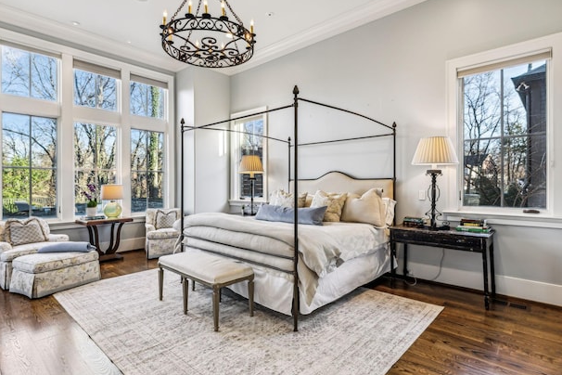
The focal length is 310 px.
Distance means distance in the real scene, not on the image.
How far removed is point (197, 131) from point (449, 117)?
4.17 m

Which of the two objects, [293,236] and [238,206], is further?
[238,206]

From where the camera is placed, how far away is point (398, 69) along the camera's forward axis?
158 inches

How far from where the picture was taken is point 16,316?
2815 mm

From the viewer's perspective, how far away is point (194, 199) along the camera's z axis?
226 inches

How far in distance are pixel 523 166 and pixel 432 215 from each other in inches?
40.3

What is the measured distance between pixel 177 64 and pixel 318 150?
330 centimetres

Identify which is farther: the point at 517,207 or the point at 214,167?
the point at 214,167

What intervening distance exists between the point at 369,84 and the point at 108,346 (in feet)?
13.5

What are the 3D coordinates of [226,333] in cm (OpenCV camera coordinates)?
(-43, 117, 248)

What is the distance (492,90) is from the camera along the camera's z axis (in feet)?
11.3

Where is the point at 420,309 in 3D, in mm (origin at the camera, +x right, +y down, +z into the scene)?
(1323, 1157, 2957)

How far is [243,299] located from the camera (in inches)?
126

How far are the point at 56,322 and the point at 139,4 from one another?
12.5 feet

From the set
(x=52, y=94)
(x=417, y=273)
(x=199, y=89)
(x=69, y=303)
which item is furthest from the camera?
(x=199, y=89)

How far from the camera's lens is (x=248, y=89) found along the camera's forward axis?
19.7ft

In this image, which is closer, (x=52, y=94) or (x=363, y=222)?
(x=363, y=222)

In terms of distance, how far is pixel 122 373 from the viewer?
1.97m

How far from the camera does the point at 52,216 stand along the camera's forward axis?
188 inches

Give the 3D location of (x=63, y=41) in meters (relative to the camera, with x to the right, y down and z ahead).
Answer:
(-3.36, -2.25, 4.81)

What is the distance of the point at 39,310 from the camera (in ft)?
9.74

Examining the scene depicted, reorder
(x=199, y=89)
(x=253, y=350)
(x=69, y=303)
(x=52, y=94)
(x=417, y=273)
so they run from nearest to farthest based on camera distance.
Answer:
1. (x=253, y=350)
2. (x=69, y=303)
3. (x=417, y=273)
4. (x=52, y=94)
5. (x=199, y=89)

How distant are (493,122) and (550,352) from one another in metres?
2.27
